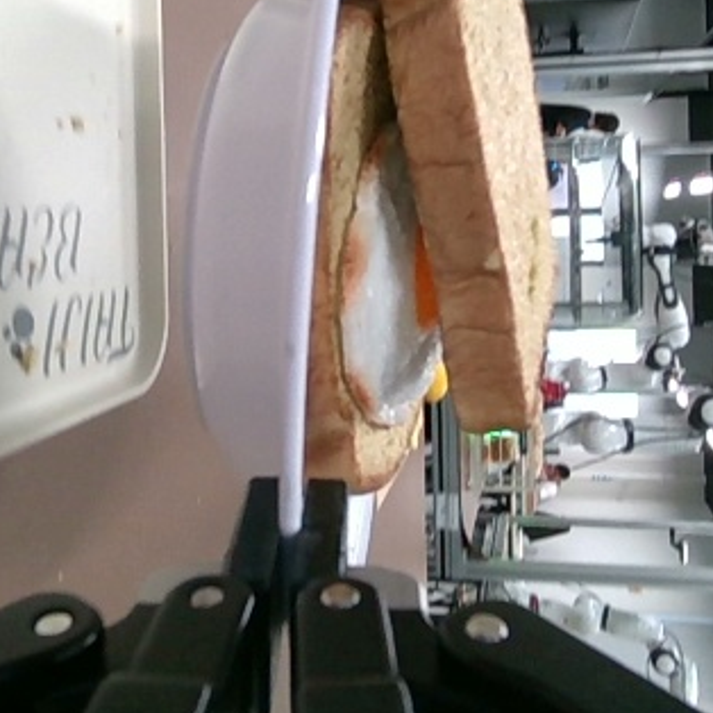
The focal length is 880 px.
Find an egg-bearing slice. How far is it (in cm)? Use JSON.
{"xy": [391, 344], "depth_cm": 19.5}
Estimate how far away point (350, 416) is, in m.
0.178
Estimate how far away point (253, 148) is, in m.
0.162
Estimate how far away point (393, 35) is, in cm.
18.0
